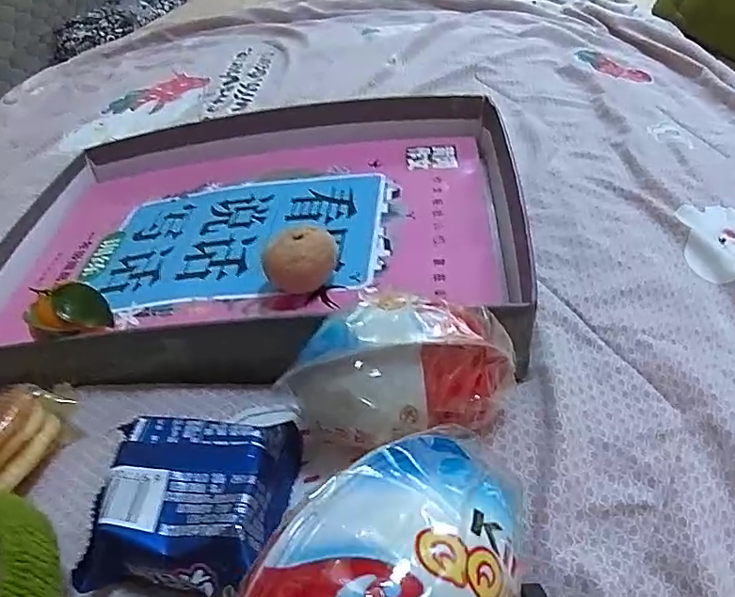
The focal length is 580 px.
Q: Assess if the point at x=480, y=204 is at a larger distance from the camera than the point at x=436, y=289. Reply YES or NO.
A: YES
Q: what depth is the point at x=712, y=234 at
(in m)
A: Somewhere near 0.273 m.
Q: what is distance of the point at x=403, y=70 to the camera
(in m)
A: 0.509 m.
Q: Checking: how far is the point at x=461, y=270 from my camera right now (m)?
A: The point at x=461, y=270 sits about 0.262 m away.
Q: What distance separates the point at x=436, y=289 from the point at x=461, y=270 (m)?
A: Somewhere around 0.018 m.
